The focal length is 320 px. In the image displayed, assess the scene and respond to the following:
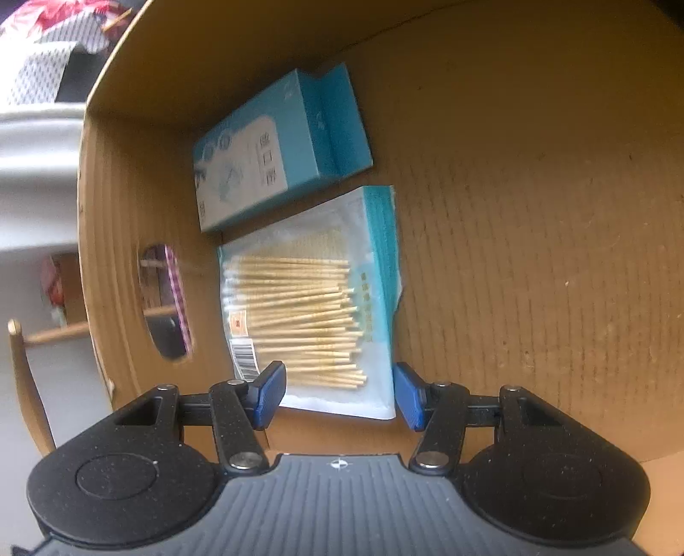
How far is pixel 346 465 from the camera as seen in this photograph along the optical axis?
0.057m

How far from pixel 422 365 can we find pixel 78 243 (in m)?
0.206

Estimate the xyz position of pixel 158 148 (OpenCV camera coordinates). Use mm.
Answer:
(-133, -105, 187)

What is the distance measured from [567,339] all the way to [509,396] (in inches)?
2.21

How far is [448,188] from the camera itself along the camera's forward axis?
0.420 feet

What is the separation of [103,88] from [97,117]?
0.105 ft

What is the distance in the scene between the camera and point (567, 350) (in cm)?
11.0

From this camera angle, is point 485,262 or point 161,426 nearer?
point 161,426

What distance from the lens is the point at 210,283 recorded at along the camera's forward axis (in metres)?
0.219

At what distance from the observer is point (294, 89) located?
0.142 meters

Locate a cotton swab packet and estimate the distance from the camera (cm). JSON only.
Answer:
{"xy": [312, 308], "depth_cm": 16.9}

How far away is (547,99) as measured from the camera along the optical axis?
9.6 cm

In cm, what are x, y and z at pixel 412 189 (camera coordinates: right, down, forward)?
(3.2, -4.7, 13.7)

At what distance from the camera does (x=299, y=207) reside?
0.172 metres

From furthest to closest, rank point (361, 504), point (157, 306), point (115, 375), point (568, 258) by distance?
point (157, 306) > point (115, 375) > point (568, 258) > point (361, 504)

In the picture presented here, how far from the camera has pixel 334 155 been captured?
0.153m

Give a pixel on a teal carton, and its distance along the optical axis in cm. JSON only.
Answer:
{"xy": [278, 150], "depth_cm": 15.2}

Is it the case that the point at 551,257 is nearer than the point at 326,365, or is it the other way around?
the point at 551,257

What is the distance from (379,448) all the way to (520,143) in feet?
0.578
